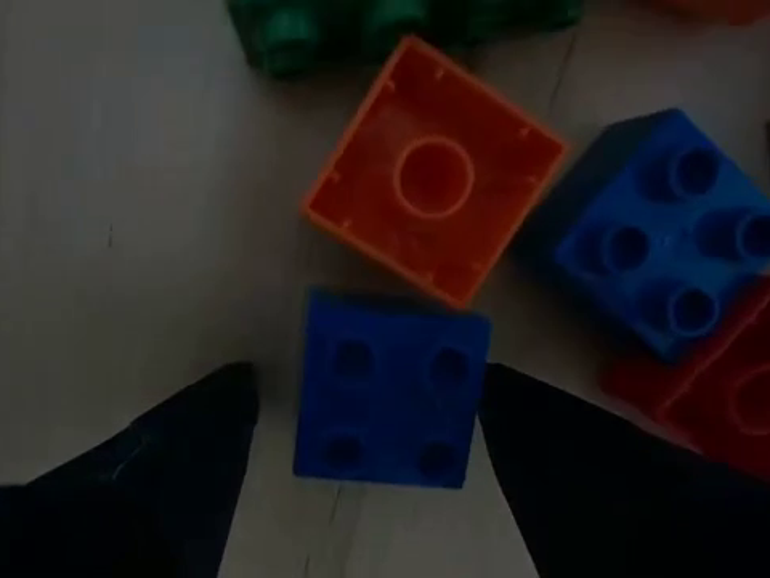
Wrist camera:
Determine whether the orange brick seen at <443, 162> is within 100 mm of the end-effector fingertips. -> Yes
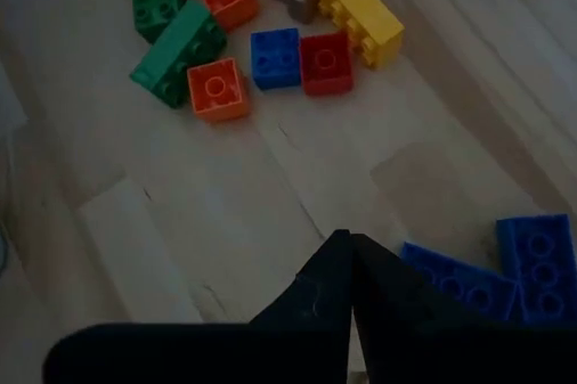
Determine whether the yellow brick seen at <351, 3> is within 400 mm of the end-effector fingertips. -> Yes
